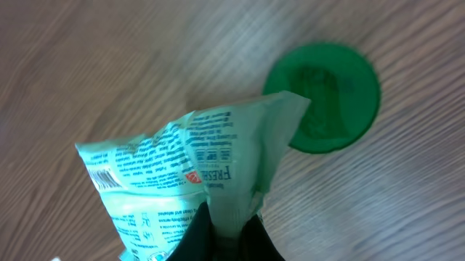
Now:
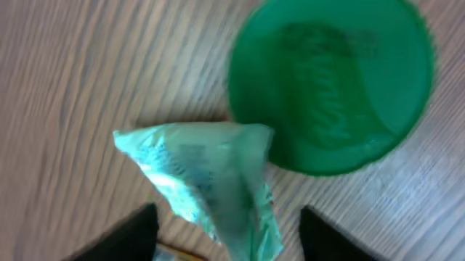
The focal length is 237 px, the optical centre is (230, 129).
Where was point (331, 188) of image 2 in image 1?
[377, 157]
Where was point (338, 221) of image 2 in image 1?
[370, 183]
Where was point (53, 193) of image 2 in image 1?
[155, 86]
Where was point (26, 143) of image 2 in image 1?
[151, 38]
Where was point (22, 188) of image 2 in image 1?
[130, 73]
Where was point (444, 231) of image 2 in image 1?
[444, 216]
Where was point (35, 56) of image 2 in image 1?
out of view
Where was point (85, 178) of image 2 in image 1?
[187, 83]
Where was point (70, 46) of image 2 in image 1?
out of view
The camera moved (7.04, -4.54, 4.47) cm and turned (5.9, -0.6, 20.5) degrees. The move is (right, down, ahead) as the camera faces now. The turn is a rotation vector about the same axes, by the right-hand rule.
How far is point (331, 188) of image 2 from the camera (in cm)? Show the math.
Match in image 1: (377, 157)
Lens distortion: small
Corrected for the turn = (377, 157) rotated by (-5.9, 0.6, -20.5) degrees = (386, 127)
Parallax in y = 127 - 188 = -61 px
Pixels from centre = 127 - 129 = -2 px
Depth = (focal length × move down - pixels from centre × move ahead) / parallax = (237 × (-4.54) - (-2) × 4.47) / (-61) = (-1075.98 - (-8.94)) / (-61) = -1067.04 / (-61) = 17.5 cm
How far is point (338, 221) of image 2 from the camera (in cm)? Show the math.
Match in image 1: (370, 183)
Lens distortion: small
Corrected for the turn = (370, 183) rotated by (-5.9, 0.6, -20.5) degrees = (391, 154)
Parallax in y = 154 - 221 = -67 px
Pixels from centre = 154 - 129 = 25 px
Depth = (focal length × move down - pixels from centre × move ahead) / parallax = (237 × (-4.54) - 25 × 4.47) / (-67) = (-1075.98 - 111.75) / (-67) = -1187.73 / (-67) = 17.7 cm
